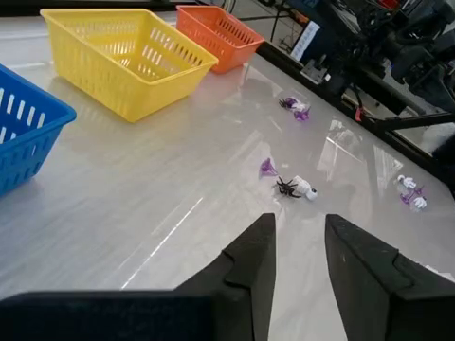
In the camera image, which side of the yellow basket at <97, 58> is the hand on: right or left?
Right.
In which vertical direction within the image would the gripper move away from the yellow basket at <97, 58>?
Down.
Please state how far the blue basket at <19, 117> has to travel left/right, up/down and forward/back, in directions relative to the camera, to get to the yellow basket at <97, 58>.
0.5 inches right, 2.5 inches up, 2.6 inches forward.
Horizontally in the image, is the black spider at <286, 188> on the left or the right of the blue basket at <19, 117>?
Right.
Image-space vertical direction of the yellow basket at <97, 58> relative to the black spider at <286, 188>: up or down?
Up.
Would you say the black spider at <286, 188> is closer to the viewer than the blue basket at <19, 117>, or farther from the viewer?
Farther.
